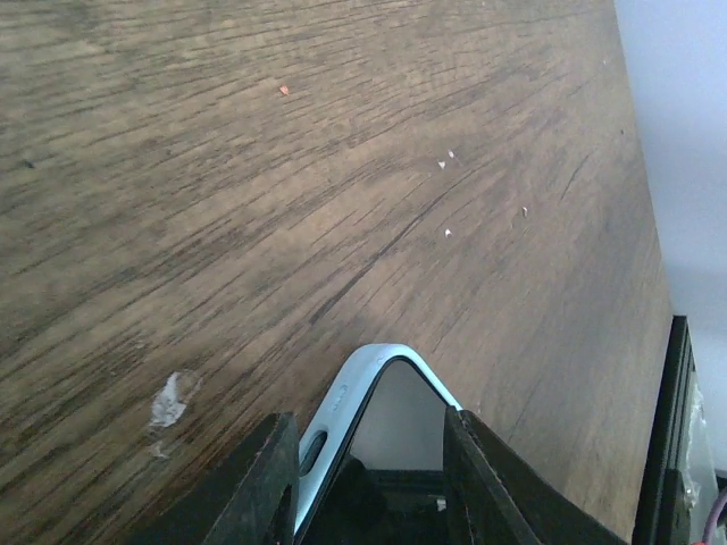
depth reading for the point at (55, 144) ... 7.3 cm
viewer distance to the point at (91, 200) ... 7.7 cm
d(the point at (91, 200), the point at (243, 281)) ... 3.3 cm
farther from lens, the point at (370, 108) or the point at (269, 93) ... The point at (370, 108)
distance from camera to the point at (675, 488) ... 38.0 cm
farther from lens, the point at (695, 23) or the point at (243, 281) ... The point at (695, 23)
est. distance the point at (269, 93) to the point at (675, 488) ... 45.9 cm
